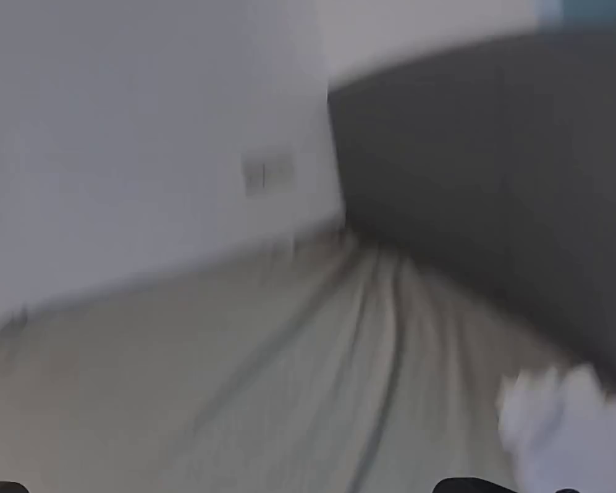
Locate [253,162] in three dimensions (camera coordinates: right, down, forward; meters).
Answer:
(-0.175, -0.285, 1.153)

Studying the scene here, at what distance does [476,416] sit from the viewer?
1.556 feet

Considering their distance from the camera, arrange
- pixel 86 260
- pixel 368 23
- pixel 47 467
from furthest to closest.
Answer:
pixel 86 260
pixel 368 23
pixel 47 467

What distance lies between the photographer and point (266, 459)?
442 mm

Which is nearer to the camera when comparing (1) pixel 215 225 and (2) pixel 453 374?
(2) pixel 453 374

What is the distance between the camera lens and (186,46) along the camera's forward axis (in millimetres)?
1000

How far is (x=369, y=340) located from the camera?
0.720 m

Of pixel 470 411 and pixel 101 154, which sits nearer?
pixel 470 411

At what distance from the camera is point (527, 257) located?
567mm

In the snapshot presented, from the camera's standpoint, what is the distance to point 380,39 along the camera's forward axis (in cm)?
93.6

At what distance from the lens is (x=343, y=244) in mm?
1300

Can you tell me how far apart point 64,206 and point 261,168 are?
686mm

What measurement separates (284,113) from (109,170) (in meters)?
0.609

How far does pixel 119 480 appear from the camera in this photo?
0.393 m

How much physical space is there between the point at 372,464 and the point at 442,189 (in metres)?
0.599

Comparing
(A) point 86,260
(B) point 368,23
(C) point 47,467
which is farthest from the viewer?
(A) point 86,260

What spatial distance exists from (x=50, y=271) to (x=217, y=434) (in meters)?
0.958

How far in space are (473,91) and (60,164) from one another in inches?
46.34

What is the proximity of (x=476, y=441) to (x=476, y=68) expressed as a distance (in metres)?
0.629

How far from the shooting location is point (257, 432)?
494 millimetres

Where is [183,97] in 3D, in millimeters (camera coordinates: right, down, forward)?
(-375, -498, 1038)

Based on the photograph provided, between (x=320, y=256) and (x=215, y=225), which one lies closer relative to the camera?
(x=215, y=225)

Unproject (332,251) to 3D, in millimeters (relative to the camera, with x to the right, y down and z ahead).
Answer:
(91, 16, 1290)
